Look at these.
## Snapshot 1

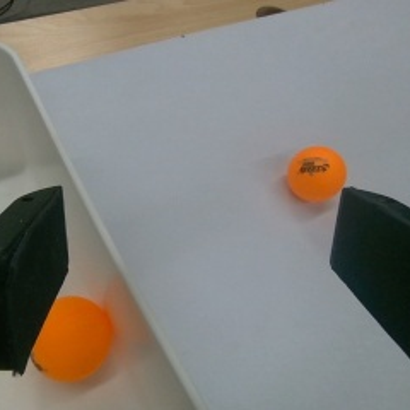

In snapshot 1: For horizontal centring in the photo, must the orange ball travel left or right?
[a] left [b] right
a
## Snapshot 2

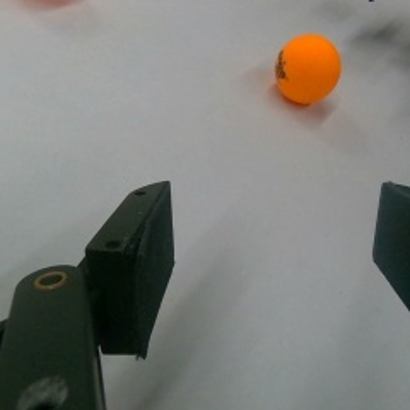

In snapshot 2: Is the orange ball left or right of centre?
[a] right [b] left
a
